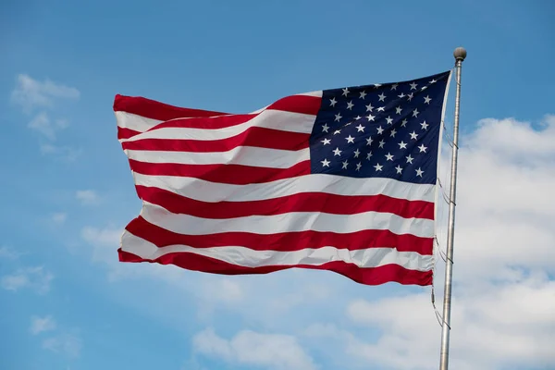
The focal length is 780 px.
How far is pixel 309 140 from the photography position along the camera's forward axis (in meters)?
20.3

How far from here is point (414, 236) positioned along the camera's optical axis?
1853 cm

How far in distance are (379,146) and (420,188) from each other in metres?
1.56

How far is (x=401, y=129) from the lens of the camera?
64.7 ft

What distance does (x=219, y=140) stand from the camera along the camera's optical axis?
67.7 ft

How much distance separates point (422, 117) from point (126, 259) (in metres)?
8.22

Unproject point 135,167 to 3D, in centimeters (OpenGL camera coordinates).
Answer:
(-372, 45, -2034)

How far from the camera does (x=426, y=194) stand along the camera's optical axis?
62.0 ft

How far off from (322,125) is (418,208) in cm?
344

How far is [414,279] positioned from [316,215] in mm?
2915

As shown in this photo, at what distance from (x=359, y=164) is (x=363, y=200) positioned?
3.26 feet

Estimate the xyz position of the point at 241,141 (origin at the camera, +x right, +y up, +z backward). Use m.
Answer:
(-0.93, 1.12, -20.25)

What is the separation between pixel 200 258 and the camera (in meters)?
19.4

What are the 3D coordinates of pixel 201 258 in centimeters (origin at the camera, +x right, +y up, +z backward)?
(-191, -184, -1941)

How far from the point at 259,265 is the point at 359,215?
9.03 ft

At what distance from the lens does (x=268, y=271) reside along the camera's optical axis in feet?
62.7

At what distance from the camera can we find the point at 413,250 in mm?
18375

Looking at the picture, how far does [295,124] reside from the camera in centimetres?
2031
